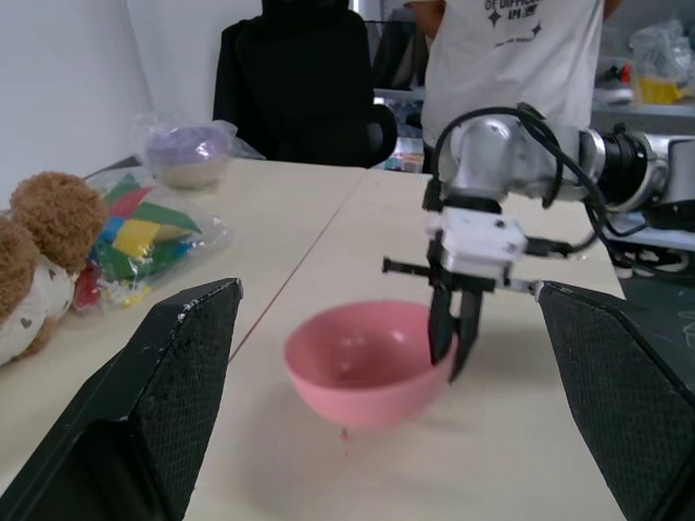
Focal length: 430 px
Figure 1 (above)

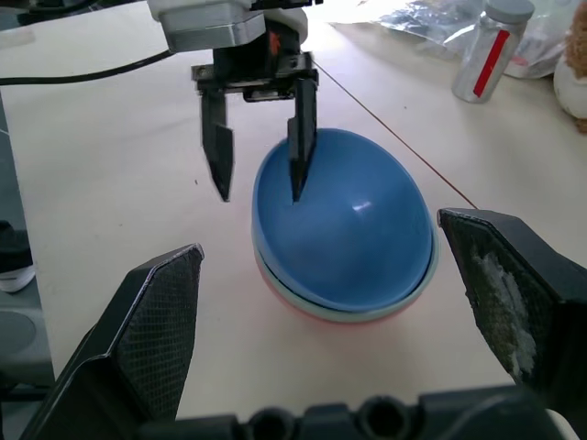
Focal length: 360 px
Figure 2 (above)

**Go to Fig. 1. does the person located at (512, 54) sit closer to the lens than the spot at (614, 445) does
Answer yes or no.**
No.

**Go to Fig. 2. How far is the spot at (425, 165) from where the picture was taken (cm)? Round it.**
38 cm.

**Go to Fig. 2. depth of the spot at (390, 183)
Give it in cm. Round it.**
26 cm.

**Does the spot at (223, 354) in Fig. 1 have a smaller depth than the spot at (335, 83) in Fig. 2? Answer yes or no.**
Yes.

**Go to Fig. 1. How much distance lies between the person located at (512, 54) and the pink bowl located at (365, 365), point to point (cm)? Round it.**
83 cm.

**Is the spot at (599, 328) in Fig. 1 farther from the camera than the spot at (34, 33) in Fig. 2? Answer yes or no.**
No.

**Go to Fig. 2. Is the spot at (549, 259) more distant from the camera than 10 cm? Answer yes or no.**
No.

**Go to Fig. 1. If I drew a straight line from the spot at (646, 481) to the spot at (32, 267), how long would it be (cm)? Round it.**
37 cm.

